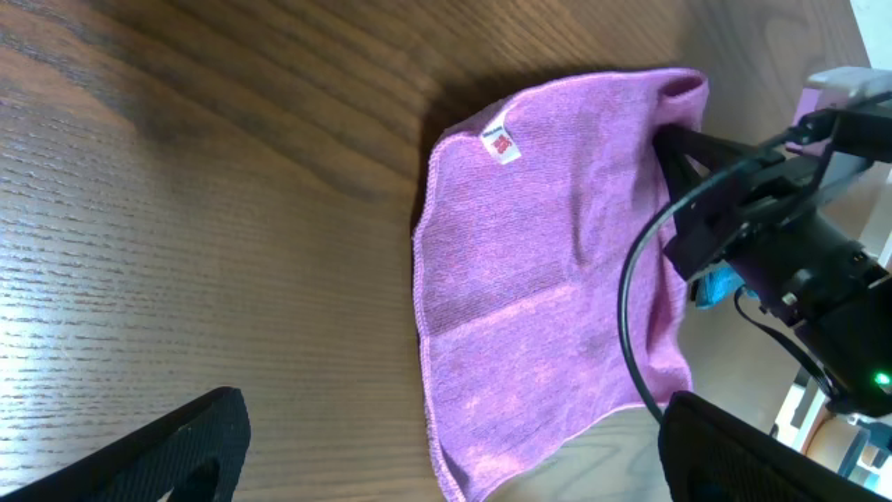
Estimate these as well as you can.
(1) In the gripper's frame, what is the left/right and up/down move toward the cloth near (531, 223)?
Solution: You'd move 52 mm to the right and 39 mm down.
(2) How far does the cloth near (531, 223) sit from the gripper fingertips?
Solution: Close to 207 mm.
